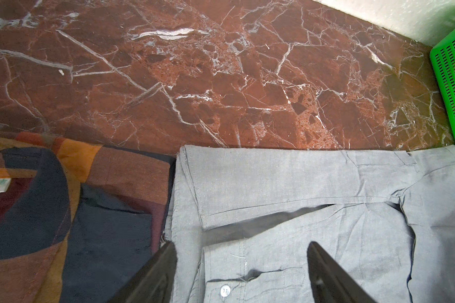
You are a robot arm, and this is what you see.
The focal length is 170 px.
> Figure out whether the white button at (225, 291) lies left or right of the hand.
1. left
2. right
1.
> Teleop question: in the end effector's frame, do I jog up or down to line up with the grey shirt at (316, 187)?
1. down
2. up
1.
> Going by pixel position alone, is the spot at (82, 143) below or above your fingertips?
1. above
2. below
1.
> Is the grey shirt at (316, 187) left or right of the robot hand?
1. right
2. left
1.
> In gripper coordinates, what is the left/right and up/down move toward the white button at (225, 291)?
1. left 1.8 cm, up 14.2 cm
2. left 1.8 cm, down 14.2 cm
2.
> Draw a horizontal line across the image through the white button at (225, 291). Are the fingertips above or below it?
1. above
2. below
1.
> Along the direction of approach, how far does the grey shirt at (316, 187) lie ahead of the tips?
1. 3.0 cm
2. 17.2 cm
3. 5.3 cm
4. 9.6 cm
2.
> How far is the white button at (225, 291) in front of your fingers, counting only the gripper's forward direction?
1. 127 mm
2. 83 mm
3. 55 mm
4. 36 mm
3.
